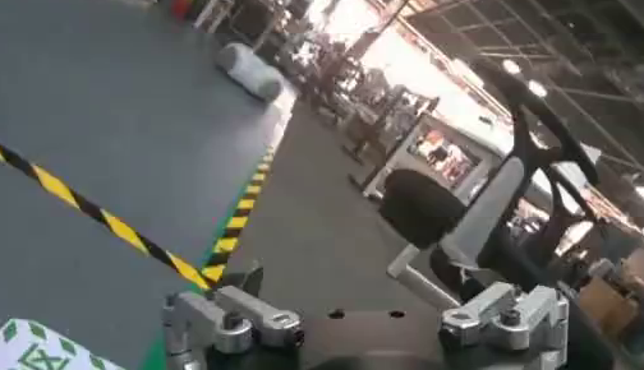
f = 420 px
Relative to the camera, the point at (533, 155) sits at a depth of 24.3 inches.
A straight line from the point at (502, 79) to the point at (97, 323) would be 31.9 inches long.
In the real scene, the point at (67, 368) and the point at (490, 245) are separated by 25.6 inches, point to point.
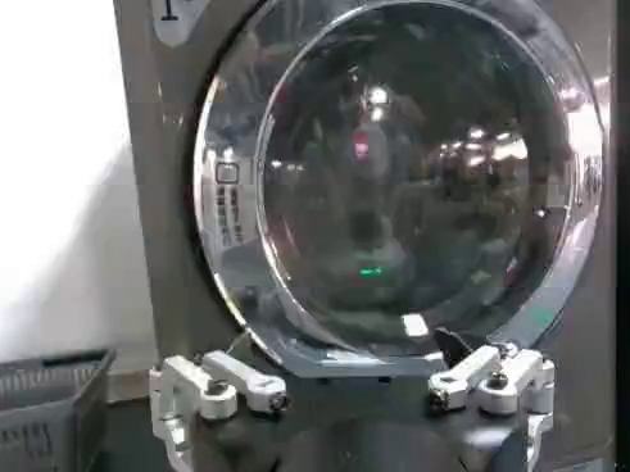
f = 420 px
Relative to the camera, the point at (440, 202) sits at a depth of 23.1 inches.
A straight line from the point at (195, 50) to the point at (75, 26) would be 32.2 inches long.
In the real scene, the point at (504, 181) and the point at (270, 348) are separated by 15.2 inches, point to point.
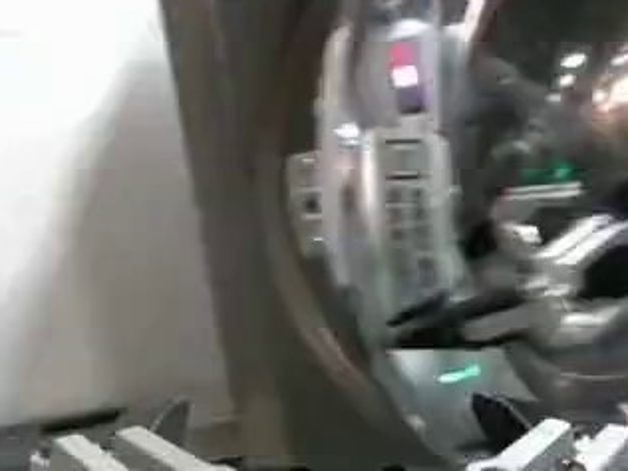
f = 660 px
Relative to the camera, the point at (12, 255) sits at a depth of 51.5 inches.
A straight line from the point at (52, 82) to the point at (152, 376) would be 24.6 inches long.
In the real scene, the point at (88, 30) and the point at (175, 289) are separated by 20.9 inches, point to point.
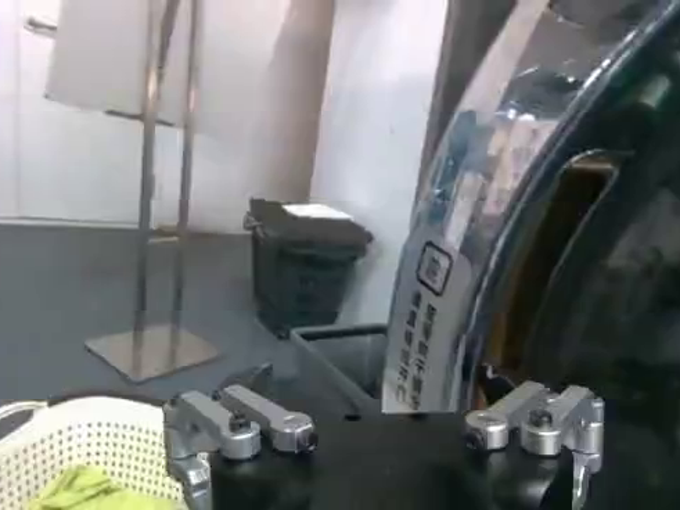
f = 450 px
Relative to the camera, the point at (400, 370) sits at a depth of 9.2 inches.
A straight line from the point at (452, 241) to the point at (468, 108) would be 2.2 inches long.
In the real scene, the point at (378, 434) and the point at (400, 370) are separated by 4.0 inches, point to point.
